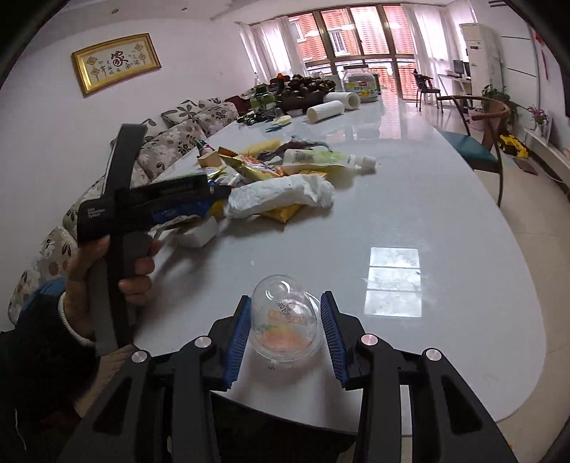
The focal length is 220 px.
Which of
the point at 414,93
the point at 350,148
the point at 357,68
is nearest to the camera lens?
the point at 350,148

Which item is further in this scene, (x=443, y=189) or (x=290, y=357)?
(x=443, y=189)

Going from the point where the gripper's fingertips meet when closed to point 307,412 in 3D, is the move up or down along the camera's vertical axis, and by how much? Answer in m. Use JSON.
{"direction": "down", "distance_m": 0.056}

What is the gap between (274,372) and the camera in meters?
0.121

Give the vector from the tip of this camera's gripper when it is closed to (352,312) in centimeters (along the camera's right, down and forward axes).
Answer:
(4.2, 0.7, 0.8)

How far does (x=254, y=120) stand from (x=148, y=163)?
1.179 meters

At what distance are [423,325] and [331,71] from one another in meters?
4.800

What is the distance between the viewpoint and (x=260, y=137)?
517 millimetres

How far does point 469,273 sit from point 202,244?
0.258 meters

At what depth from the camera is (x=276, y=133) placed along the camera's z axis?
504 mm

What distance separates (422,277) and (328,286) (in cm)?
7.1

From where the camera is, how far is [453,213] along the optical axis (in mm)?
169

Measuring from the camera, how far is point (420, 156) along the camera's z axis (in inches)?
10.15

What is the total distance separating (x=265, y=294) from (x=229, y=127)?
937 mm

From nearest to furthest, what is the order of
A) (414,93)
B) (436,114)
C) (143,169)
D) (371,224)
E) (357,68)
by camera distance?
(371,224) < (357,68) < (143,169) < (436,114) < (414,93)

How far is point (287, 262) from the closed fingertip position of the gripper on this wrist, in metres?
0.061

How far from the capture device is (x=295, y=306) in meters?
0.122

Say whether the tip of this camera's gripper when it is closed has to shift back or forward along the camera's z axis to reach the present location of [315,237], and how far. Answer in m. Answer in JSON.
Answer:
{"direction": "forward", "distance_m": 0.069}

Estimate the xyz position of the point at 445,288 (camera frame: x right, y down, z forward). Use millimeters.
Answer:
(112, 29, 125)

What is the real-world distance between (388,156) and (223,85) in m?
3.124

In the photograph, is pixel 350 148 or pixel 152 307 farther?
pixel 350 148

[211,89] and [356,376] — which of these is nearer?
[356,376]

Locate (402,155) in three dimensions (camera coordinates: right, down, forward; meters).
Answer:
(0.169, -0.135, 0.269)

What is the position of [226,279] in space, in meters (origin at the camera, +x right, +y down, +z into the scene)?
(-0.055, 0.028, 0.191)

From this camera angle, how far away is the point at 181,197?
17.1 centimetres

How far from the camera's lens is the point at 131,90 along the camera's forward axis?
1199 mm

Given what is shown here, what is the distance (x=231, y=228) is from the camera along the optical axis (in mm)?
246
